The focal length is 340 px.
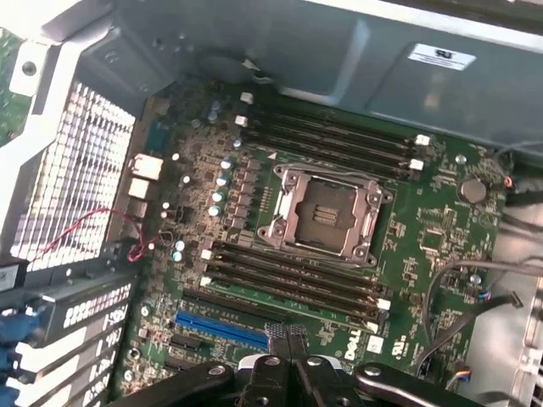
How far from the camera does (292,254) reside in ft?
0.923

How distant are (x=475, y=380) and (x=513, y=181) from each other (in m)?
0.177

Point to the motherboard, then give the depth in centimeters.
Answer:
(441, 255), 28.0 centimeters

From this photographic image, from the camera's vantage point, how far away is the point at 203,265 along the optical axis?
272 mm

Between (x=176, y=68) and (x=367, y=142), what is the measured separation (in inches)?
6.42

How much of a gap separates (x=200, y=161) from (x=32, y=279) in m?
0.153

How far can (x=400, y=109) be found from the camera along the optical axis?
260 millimetres

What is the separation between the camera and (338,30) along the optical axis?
17.9 cm

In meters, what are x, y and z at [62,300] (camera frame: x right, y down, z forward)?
(-0.122, 0.054, 0.193)

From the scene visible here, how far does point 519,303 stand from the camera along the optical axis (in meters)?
0.276

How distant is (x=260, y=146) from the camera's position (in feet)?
0.957

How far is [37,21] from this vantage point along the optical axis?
152 millimetres

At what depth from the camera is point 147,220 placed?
28.7 centimetres

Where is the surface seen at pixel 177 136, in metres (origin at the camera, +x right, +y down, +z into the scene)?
(-0.083, -0.063, 0.297)

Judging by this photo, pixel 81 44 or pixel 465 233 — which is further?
pixel 465 233

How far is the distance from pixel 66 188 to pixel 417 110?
0.249 meters

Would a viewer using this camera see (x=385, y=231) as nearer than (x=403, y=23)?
No

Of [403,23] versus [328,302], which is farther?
[328,302]
